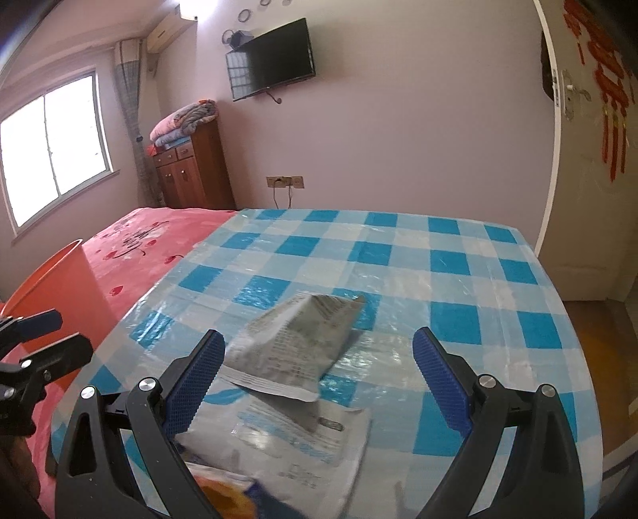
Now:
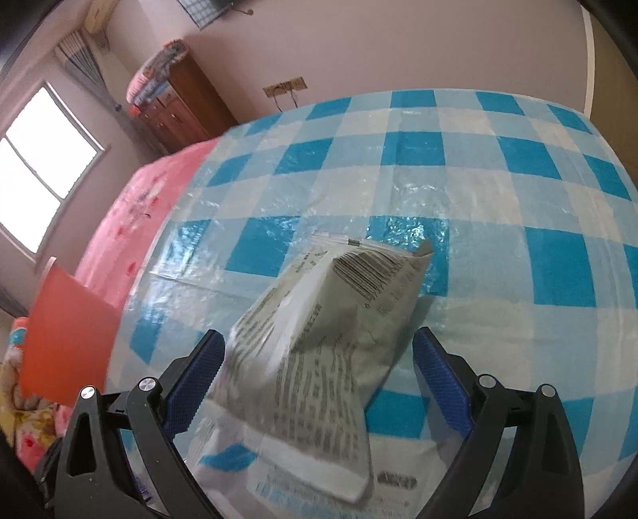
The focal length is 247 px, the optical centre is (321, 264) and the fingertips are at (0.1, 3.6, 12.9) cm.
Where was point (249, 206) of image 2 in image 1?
[255, 268]
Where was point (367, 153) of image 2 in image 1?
[340, 252]
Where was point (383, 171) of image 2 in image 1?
[348, 264]
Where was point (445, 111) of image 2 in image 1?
[400, 231]
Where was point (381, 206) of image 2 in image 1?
[342, 283]
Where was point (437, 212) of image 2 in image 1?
[375, 290]
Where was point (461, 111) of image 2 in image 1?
[412, 232]
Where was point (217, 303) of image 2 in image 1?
[223, 319]
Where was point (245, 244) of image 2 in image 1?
[250, 289]
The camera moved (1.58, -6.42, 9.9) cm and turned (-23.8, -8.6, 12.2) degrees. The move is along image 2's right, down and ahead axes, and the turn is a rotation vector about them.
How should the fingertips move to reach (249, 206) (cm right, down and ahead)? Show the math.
Match in image 1: (255, 268)
Lens distortion: too large to triangulate
Depth by eye ~ 23.2 cm
Right of the camera ~ -7.1 cm
Down from the camera ~ -5.8 cm
From the fingertips = (right, down, depth) - fingertips = (-7.1, -5.8, 23.2) - (0.1, 3.6, 12.9) = (-7.2, -9.4, 10.3) cm
Between the fingers? no
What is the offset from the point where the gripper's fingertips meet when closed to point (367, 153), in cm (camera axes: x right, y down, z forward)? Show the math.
Match in image 1: (340, 252)
Lens distortion: too large to triangulate
Depth by eye ~ 21.0 cm
Right of the camera ~ 4.3 cm
Down from the camera ~ -10.3 cm
From the fingertips = (right, down, depth) - fingertips = (4.3, -10.3, 21.0) - (0.1, 3.6, 12.9) = (4.2, -13.9, 8.1) cm
Between the fingers? no
